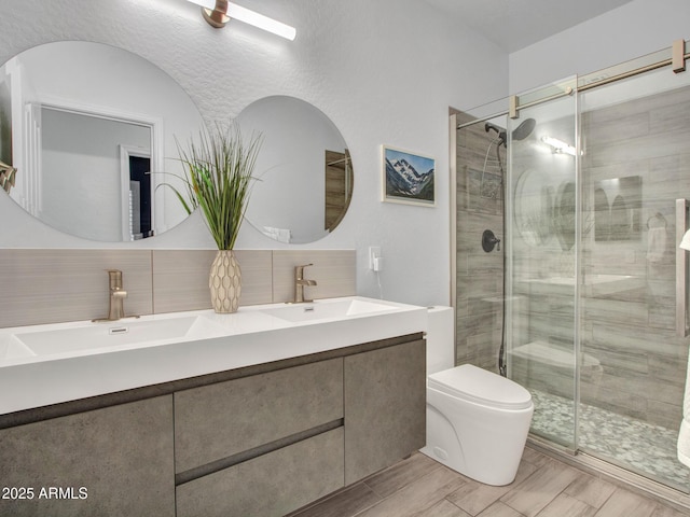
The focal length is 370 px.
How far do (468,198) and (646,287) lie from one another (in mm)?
1132

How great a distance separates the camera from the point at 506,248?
232 cm

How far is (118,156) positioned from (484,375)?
1.96m

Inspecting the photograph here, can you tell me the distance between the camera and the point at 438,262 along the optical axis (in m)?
2.49

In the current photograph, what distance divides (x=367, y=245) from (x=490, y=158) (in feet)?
3.51

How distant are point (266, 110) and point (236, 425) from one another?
1329mm

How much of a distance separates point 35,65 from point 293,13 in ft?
3.61

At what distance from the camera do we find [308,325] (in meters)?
1.20

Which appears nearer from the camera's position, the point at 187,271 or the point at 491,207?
the point at 187,271

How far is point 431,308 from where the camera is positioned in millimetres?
2229

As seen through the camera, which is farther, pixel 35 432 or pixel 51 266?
pixel 51 266

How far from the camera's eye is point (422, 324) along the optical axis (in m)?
1.55

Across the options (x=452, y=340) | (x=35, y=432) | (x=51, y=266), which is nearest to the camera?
(x=35, y=432)

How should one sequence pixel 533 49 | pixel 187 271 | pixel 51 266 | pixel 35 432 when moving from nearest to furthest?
pixel 35 432 < pixel 51 266 < pixel 187 271 < pixel 533 49

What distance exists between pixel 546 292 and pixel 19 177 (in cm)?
245

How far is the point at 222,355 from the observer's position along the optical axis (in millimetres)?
1040

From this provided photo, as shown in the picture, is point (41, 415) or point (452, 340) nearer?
point (41, 415)

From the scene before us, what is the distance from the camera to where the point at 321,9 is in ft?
6.20

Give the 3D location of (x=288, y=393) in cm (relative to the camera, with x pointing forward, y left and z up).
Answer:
(117, 18, -42)

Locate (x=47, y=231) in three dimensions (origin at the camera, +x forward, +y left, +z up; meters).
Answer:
(1.23, 0.98, 0.09)

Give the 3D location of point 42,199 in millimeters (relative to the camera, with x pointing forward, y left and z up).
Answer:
(1231, 1000, 194)

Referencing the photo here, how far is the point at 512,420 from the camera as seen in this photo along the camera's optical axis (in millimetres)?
1626

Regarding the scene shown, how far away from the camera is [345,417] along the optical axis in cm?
132
